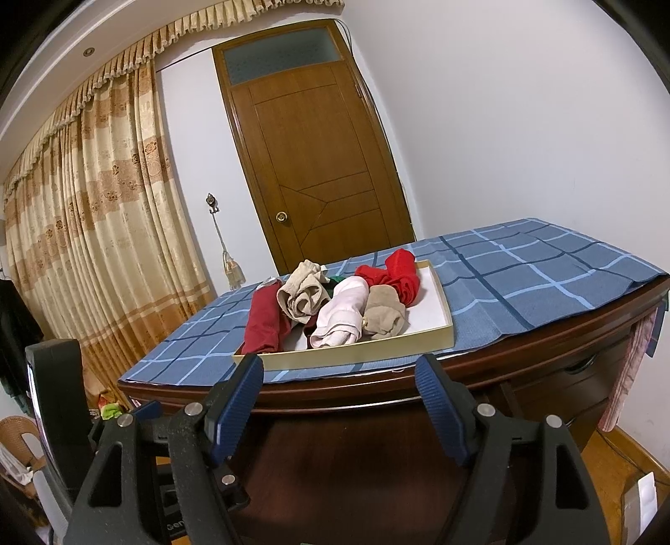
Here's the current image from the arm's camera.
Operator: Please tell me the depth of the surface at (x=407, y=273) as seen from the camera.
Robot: Looks like 35.9 centimetres.
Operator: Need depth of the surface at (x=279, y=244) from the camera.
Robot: I'd say 134.8 centimetres.
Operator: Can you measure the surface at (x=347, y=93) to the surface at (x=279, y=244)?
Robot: roughly 91.8 centimetres
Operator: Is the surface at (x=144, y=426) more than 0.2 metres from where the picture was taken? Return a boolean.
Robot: false
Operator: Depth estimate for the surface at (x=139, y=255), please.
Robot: It's roughly 110.6 centimetres from the lens.
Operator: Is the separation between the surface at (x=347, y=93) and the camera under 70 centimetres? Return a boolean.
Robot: false
